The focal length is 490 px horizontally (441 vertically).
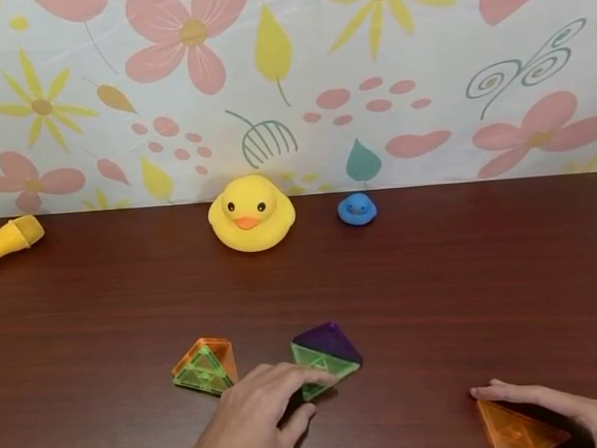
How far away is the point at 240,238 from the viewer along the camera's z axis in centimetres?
60.6

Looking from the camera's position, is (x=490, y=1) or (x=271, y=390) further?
(x=490, y=1)

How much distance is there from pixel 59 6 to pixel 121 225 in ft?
1.12

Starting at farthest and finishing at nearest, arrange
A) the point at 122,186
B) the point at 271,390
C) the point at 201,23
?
the point at 122,186 → the point at 201,23 → the point at 271,390

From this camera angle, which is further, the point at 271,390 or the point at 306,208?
the point at 306,208

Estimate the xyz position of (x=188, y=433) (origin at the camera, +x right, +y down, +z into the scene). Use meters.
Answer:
(-0.104, 0.228, 0.459)

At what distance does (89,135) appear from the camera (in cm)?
55.9

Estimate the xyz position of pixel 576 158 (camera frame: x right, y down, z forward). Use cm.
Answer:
(33.1, -8.6, 72.7)

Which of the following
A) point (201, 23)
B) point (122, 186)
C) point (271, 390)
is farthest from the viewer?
point (122, 186)

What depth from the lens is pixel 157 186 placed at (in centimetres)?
66.1

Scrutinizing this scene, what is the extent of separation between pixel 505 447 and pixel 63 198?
597 mm

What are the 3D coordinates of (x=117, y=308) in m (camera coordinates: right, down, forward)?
(-0.215, 0.113, 0.558)

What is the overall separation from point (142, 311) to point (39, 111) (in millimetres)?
287

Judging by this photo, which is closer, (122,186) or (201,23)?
(201,23)

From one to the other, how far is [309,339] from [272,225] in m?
0.16

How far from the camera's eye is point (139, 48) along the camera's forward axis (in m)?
0.48

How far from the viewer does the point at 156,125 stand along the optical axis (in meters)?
0.57

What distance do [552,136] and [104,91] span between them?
52.7 centimetres

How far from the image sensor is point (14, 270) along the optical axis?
60.0cm

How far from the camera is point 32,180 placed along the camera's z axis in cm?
61.0

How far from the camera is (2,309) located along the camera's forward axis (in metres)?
0.54

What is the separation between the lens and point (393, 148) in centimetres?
65.3

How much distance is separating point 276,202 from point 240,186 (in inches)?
1.95
